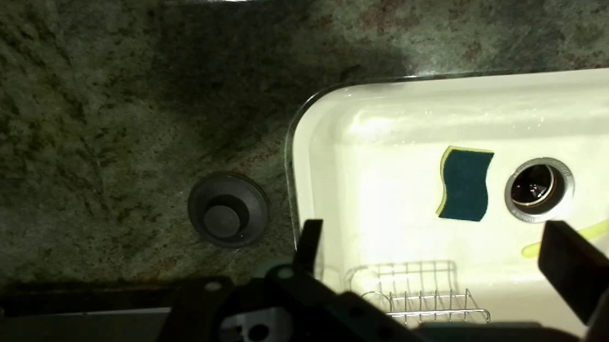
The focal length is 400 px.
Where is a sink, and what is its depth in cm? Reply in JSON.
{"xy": [387, 185], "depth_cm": 64.5}
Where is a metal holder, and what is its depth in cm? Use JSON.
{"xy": [433, 311], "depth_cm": 68.4}
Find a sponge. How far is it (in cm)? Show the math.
Position in the image: (465, 185)
Endpoints: (460, 219), (468, 148)
Apparent span = √((468 − 460)² + (219 − 148)²) = 71 px
Physical span ≈ 12.0 cm
Distance = focal length × physical span / apparent span = 400 × 12.0 / 71 = 67.6 cm
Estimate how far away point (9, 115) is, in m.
0.396
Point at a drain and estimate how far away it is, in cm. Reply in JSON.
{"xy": [540, 190], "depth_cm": 66.7}
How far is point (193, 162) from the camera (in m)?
0.412
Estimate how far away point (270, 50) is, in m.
0.375
